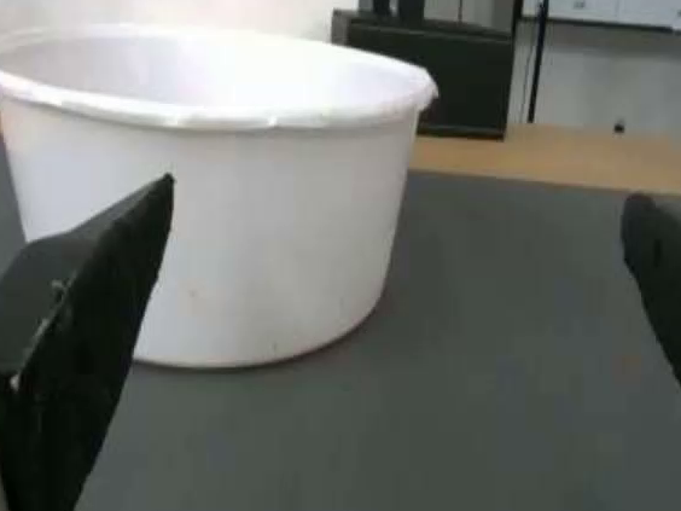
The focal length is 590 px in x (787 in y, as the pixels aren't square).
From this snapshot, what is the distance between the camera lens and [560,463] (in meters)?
0.243

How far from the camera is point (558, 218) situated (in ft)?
1.566

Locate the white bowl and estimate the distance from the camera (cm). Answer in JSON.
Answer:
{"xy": [214, 174], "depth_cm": 23.0}

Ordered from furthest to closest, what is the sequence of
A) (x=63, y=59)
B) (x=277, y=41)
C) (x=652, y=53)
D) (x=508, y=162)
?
1. (x=652, y=53)
2. (x=508, y=162)
3. (x=277, y=41)
4. (x=63, y=59)

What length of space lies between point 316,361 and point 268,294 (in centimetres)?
4.2

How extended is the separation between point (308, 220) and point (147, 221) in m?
0.138

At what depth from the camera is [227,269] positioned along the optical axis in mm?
251

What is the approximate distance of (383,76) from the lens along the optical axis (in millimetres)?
362

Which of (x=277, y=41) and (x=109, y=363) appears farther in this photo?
(x=277, y=41)

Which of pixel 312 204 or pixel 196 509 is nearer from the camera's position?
pixel 196 509

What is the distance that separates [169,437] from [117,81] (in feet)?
0.718

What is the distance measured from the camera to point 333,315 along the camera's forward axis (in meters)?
0.291

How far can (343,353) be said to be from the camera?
0.297 m

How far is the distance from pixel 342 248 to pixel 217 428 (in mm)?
81

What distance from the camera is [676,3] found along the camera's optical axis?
2.855m

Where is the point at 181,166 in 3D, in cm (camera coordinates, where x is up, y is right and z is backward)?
(2.6, -6.1, -22.7)

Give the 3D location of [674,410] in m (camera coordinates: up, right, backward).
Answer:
(-0.054, 0.157, -0.276)

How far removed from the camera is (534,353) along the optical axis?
0.310 m
